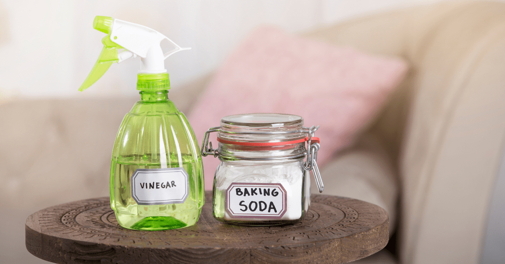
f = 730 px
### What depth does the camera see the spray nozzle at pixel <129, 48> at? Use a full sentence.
The camera is separated from the spray nozzle at pixel <129, 48> by 32.2 inches.

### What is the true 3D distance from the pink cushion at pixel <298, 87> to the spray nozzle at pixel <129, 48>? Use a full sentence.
The segment joining the pink cushion at pixel <298, 87> and the spray nozzle at pixel <129, 48> has a length of 25.5 inches.

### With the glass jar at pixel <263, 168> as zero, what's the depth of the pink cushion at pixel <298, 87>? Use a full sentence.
Along the optical axis, the pink cushion at pixel <298, 87> is offset behind the glass jar at pixel <263, 168> by 23.8 inches.

